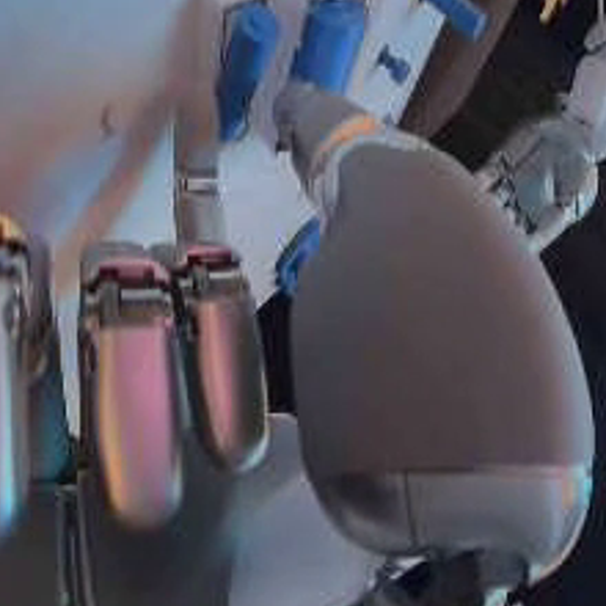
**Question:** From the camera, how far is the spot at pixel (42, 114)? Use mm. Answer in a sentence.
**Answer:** The z-distance from the camera to the spot at pixel (42, 114) is 85 mm.

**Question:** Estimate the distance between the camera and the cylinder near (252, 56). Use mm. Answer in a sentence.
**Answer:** Seen from the camera, the cylinder near (252, 56) lies at a depth of 104 mm.

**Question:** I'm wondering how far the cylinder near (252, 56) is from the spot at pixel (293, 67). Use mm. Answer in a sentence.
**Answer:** The actual distance between the spot at pixel (293, 67) and the cylinder near (252, 56) is close to 35 mm.

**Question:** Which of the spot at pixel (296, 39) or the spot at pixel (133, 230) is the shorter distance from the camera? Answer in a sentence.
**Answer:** Of the spot at pixel (296, 39) and the spot at pixel (133, 230), the one in front from the camera's view is the spot at pixel (296, 39).

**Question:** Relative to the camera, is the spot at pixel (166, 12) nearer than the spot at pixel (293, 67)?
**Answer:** yes

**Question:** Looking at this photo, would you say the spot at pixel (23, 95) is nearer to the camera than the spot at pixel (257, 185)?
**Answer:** yes

